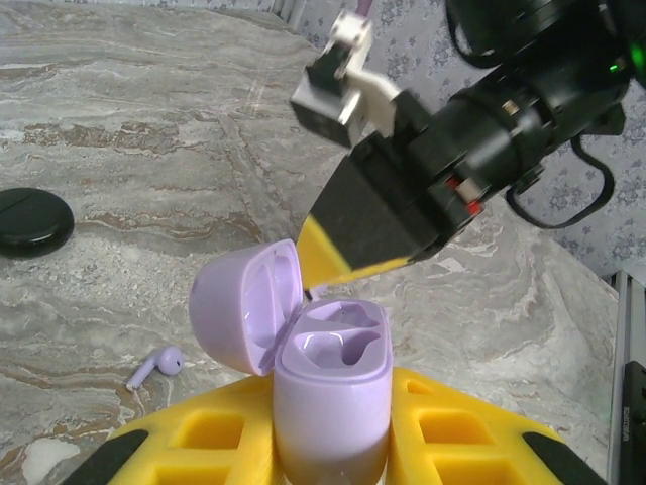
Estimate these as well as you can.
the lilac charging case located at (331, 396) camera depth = 6.1 cm
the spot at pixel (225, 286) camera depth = 6.9 cm
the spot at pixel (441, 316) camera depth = 36.2 cm
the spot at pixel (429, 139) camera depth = 17.7 cm
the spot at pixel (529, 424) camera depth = 6.5 cm
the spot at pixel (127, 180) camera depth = 31.2 cm
